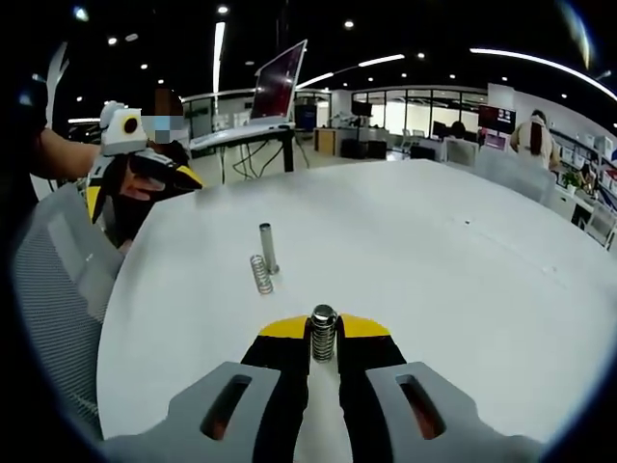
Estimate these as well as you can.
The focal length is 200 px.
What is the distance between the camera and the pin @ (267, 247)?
20.6cm
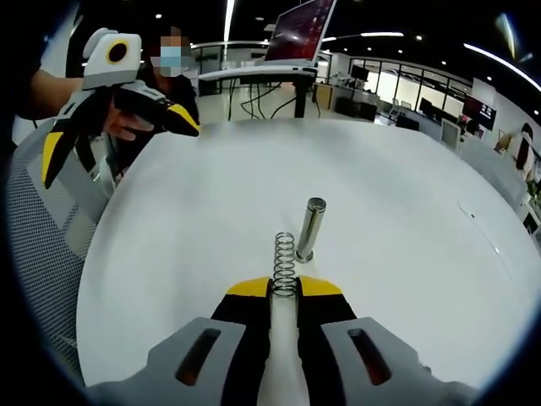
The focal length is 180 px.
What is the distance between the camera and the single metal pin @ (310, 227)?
11.5cm
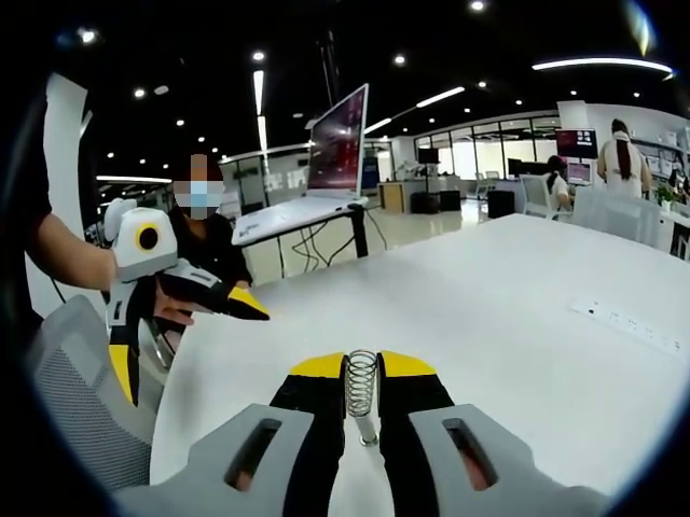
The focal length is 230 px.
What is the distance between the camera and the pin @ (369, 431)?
13.3cm
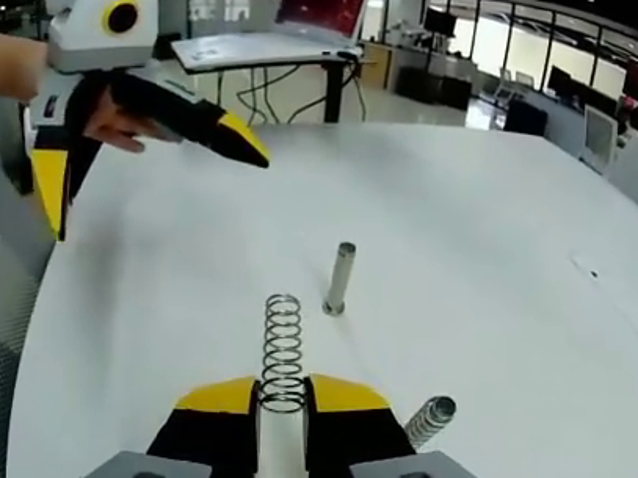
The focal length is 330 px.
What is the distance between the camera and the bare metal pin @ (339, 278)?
22.4cm
